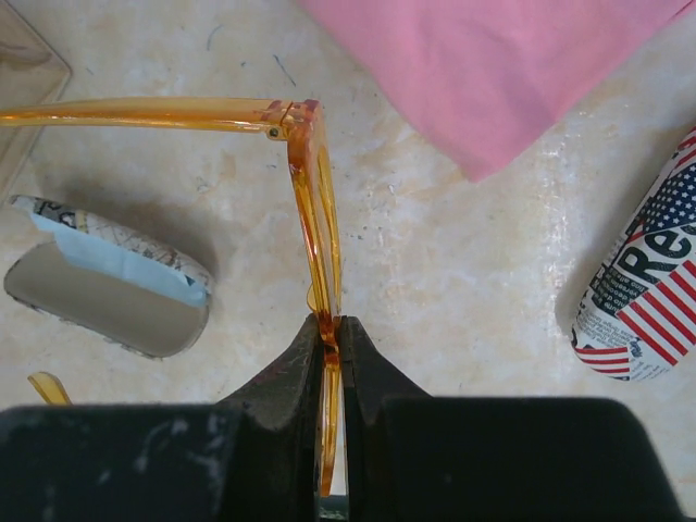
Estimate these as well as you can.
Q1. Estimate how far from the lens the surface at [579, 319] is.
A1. ~24.8 centimeters

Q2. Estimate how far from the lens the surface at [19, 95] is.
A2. ~29.1 centimeters

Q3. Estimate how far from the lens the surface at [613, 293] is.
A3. ~22.9 centimeters

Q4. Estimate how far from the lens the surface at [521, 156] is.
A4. ~25.5 centimeters

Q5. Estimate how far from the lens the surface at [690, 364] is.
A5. ~26.1 centimeters

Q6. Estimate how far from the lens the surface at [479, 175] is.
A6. ~24.2 centimeters

